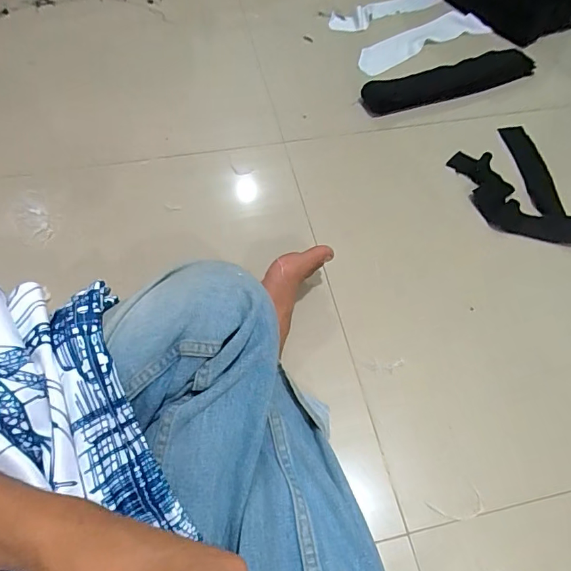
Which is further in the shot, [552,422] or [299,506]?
[552,422]

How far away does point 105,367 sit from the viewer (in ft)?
1.214

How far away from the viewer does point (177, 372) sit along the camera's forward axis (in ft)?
1.247

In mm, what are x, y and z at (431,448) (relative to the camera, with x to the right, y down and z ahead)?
(165, 184, 506)

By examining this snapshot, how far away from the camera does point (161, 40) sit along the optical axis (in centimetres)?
112.8

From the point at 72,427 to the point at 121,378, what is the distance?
0.164ft

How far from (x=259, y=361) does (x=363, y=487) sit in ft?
0.676

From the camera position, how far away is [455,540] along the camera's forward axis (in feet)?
1.494

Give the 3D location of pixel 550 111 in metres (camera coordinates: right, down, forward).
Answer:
(0.481, -0.315, 0.810)

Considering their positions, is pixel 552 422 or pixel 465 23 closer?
pixel 552 422

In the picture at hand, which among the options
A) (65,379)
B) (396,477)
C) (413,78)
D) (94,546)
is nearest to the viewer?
(94,546)

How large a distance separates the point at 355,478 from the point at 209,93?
3.621ft

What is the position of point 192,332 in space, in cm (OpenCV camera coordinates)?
(-8.0, 4.1, 38.7)

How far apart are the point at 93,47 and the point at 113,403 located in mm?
1005

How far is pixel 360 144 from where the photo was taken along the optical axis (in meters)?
0.744

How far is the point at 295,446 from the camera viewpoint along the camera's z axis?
0.427 meters

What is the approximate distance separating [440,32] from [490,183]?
42.1cm

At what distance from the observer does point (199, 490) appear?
378mm

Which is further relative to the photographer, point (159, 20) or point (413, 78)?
point (159, 20)

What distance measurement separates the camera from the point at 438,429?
0.517 metres

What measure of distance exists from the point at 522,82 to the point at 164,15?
0.781 metres

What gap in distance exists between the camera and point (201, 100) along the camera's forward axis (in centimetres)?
123.6

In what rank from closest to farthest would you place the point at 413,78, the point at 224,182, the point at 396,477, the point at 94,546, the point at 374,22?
the point at 94,546
the point at 396,477
the point at 224,182
the point at 413,78
the point at 374,22
